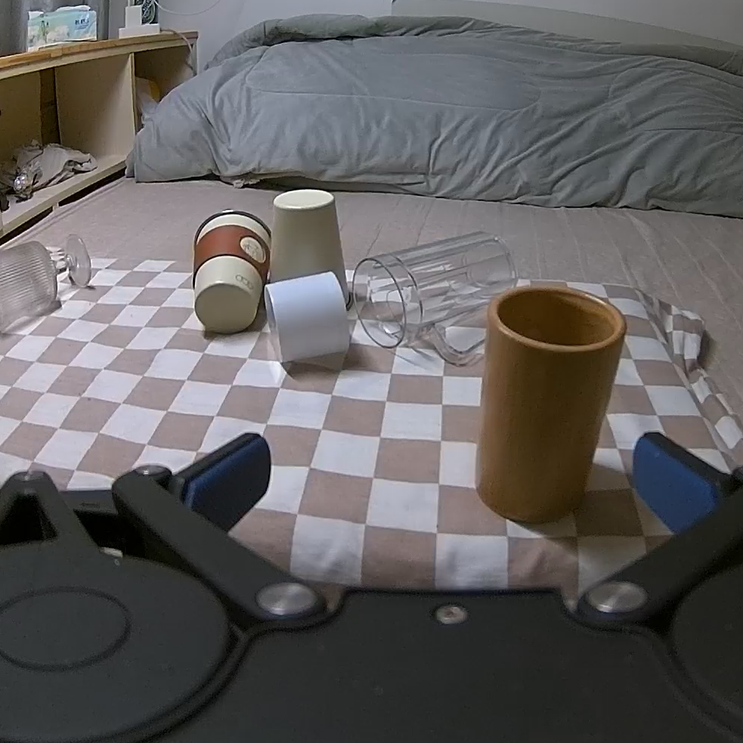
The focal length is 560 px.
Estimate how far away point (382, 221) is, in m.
0.976
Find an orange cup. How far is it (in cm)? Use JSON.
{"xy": [546, 404], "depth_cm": 26.5}
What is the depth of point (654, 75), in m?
1.214
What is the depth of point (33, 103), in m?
0.999
